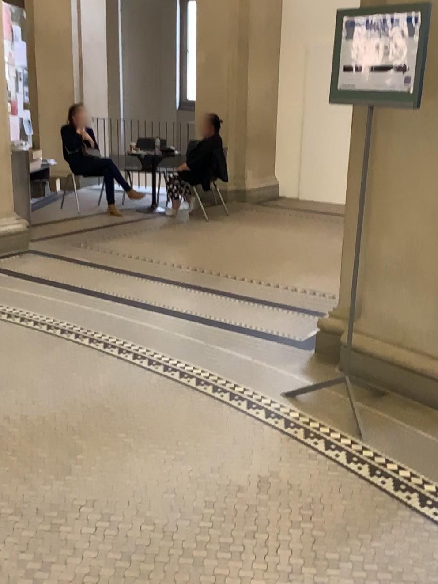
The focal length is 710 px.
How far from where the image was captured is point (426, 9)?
3014 millimetres

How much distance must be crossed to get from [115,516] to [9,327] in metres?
2.17

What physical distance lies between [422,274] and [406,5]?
125 cm

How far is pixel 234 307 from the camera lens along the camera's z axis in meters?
4.85

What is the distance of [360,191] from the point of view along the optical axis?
3648 mm

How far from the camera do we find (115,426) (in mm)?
3170

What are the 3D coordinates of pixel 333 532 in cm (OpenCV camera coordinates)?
(39, 83, 244)

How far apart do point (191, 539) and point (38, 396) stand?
1340 mm

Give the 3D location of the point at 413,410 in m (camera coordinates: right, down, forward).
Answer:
(0.93, 0.56, 3.37)

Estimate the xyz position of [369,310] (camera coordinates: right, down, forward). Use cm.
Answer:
(80, 10, 375)

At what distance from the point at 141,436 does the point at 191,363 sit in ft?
2.83

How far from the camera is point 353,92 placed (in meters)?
3.00

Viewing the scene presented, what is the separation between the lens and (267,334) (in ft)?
14.3

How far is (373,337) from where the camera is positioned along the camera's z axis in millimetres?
3730

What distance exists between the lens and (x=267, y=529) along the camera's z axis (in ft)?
8.06

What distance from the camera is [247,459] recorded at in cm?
292
